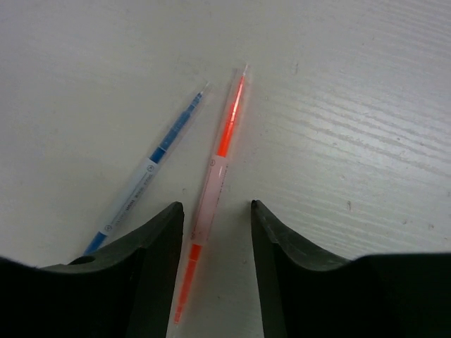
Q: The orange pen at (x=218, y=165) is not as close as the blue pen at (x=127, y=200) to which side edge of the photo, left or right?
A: Left
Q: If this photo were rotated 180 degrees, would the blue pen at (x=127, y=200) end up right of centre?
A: Yes
